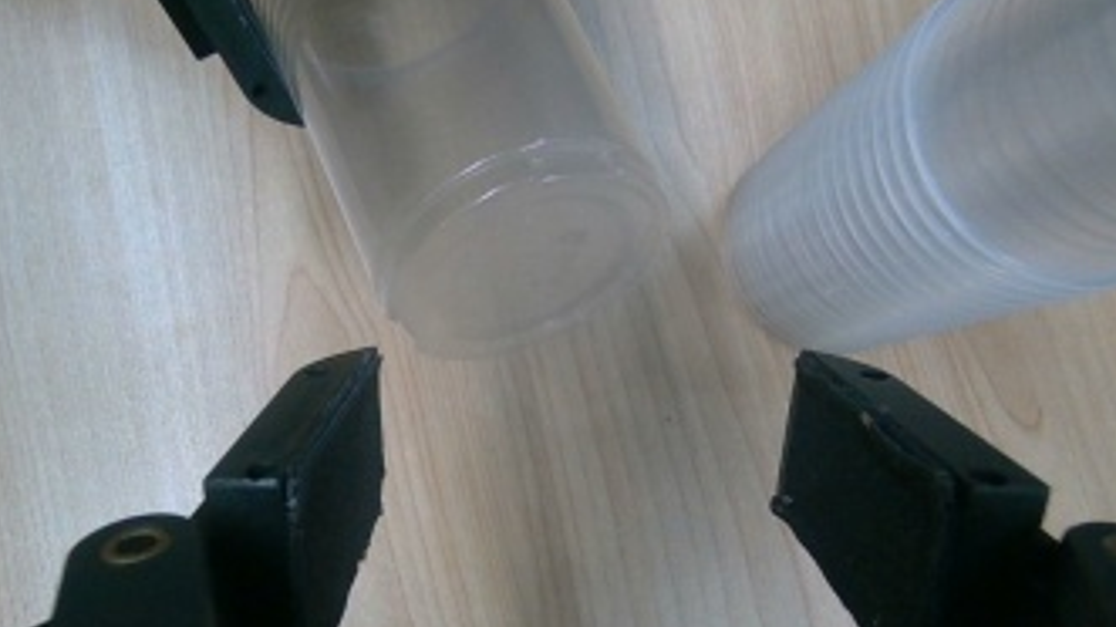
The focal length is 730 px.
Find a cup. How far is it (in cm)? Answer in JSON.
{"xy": [490, 173], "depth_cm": 10.3}
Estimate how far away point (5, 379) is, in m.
0.200
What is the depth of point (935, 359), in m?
0.241
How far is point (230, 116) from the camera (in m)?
0.217
